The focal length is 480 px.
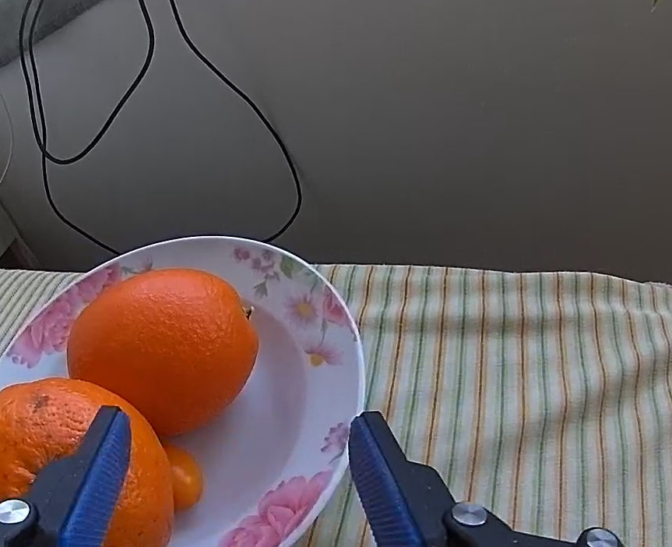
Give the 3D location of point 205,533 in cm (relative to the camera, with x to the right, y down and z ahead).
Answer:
(-4.2, 9.1, 14.5)

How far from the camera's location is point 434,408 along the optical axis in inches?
7.46

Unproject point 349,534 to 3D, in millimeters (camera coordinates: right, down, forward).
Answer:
(9, 94, 156)

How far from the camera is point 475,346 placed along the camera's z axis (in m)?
0.206

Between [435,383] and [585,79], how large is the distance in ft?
0.955

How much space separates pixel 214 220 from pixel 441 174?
241 mm

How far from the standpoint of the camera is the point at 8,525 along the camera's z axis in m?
0.058

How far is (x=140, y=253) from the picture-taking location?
0.236 m

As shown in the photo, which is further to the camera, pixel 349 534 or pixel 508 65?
pixel 508 65

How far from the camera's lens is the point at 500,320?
211 mm

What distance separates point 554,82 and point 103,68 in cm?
39.4

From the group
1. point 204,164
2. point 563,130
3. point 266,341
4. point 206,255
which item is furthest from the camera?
point 204,164

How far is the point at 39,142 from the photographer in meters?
0.424

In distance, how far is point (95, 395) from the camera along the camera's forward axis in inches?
4.99

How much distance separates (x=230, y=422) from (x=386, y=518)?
4.65 inches

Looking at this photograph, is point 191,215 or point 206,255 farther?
point 191,215

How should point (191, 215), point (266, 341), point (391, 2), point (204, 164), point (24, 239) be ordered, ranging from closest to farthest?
point (266, 341), point (391, 2), point (204, 164), point (191, 215), point (24, 239)

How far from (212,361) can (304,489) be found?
0.054 m

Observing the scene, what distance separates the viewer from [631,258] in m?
0.436

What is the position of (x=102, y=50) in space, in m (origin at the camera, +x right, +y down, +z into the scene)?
(-0.202, -0.210, 0.367)

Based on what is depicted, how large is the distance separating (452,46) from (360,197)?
172 millimetres

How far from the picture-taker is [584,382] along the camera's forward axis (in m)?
0.180
